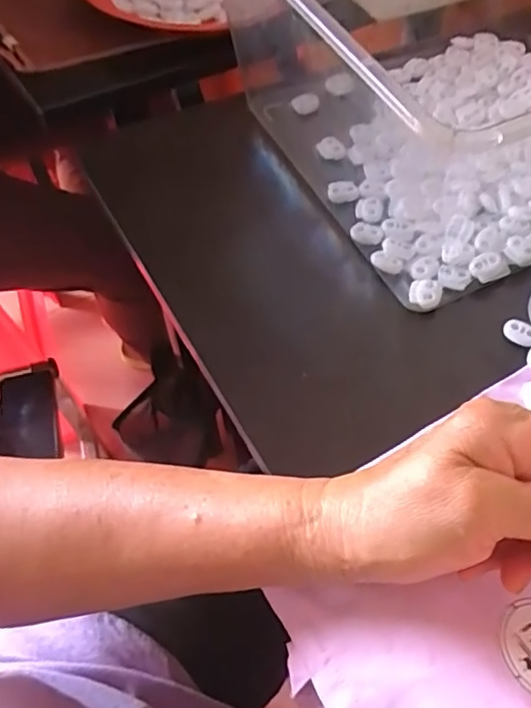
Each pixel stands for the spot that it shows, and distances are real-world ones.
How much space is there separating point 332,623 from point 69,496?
0.448 ft

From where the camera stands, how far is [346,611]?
0.878ft

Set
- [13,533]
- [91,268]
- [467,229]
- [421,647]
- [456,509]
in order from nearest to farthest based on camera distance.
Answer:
[456,509] → [421,647] → [13,533] → [467,229] → [91,268]

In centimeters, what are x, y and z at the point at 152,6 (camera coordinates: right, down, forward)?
(-8.9, -29.5, 56.7)

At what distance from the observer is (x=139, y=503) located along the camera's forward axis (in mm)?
278

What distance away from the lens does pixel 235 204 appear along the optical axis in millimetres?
465

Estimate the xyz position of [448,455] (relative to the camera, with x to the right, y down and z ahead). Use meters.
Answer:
(0.069, 0.039, 0.213)

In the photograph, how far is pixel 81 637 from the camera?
0.417 m

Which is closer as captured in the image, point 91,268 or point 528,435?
point 528,435

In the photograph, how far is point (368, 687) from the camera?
25.2cm

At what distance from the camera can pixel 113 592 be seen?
0.292 metres

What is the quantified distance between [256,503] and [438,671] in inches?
4.30

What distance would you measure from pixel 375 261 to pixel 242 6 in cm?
30.8

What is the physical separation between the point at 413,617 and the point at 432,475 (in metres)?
0.084

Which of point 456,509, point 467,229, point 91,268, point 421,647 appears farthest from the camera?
point 91,268

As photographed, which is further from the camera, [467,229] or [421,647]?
[467,229]

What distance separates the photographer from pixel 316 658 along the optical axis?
0.272 metres

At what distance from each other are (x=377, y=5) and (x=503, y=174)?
274mm

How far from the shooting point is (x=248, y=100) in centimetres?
50.7

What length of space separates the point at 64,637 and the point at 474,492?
0.332m

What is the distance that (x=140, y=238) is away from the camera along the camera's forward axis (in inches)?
17.96

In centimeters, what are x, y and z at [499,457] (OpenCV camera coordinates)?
(9.0, 4.0, 21.3)

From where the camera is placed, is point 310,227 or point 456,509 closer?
point 456,509
